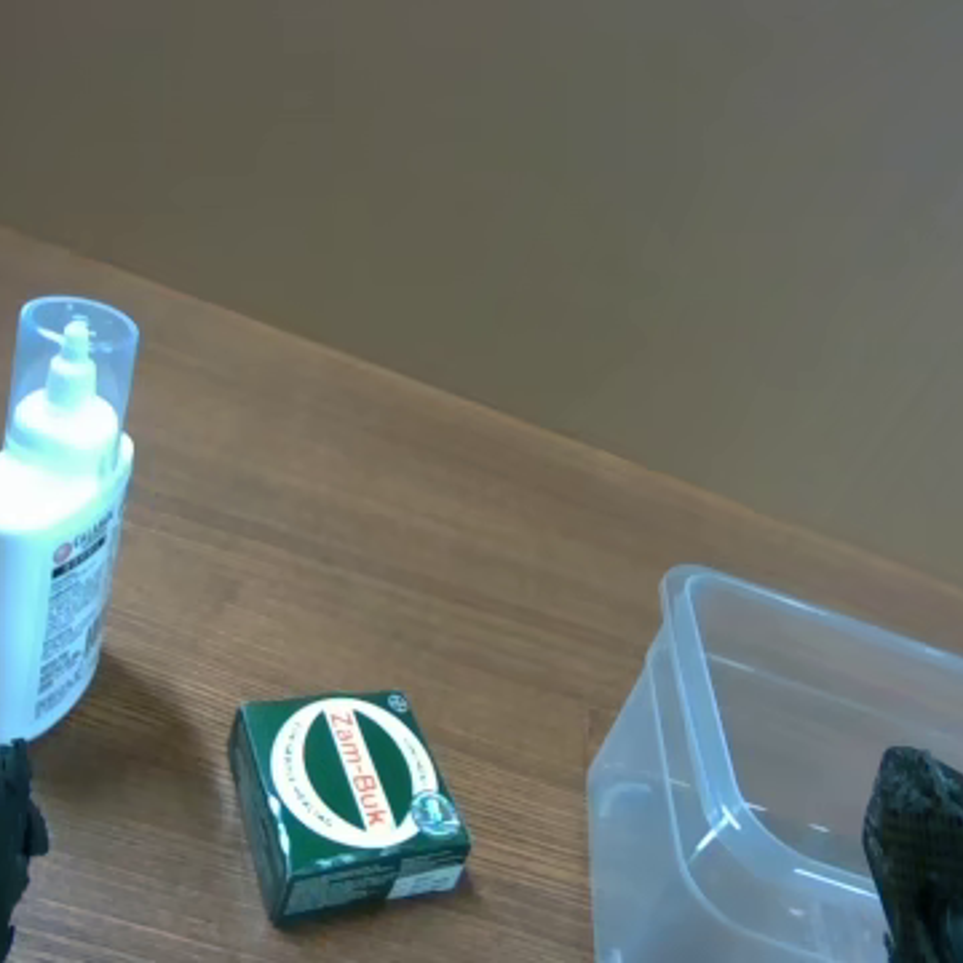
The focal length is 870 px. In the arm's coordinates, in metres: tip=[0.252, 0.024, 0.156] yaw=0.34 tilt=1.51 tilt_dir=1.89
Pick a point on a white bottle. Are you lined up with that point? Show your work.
White bottle: at (54, 482)
Where the gripper would land if lowered vertically: below the image
Offset right in the image ≈ -0.087 m
Offset up in the image ≈ 0.133 m
Image right, in the arm's axes = (cos(yaw), sin(yaw)) = (cos(0.34), sin(0.34)) = (0.943, 0.333)
Image up, in the arm's axes = (-sin(yaw), cos(yaw)) = (-0.333, 0.943)
Move = offset right · image right + offset up · image up = -0.087 · (0.943, 0.333) + 0.133 · (-0.333, 0.943) = (-0.126, 0.096) m
Target = tip + move = (0.252, 0.024) + (-0.126, 0.096) = (0.126, 0.120) m
Length of the move = √((-0.126)² + 0.096²) = 0.158 m
Lined up (within 0.02 m)? 0.158 ≥ 0.02, so no
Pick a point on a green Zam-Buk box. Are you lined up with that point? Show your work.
Green Zam-Buk box: at (357, 833)
Where the gripper would land if lowered vertically: below the image
Offset right in the image ≈ 0.022 m
Offset up in the image ≈ 0.106 m
Image right, in the arm's axes = (cos(yaw), sin(yaw)) = (cos(0.34), sin(0.34)) = (0.943, 0.333)
Image up, in the arm's axes = (-sin(yaw), cos(yaw)) = (-0.333, 0.943)
Move = offset right · image right + offset up · image up = 0.022 · (0.943, 0.333) + 0.106 · (-0.333, 0.943) = (-0.015, 0.107) m
Target = tip + move = (0.252, 0.024) + (-0.015, 0.107) = (0.237, 0.131) m
Length of the move = √((-0.015)² + 0.107²) = 0.108 m
Lined up (within 0.02 m)? 0.108 ≥ 0.02, so no
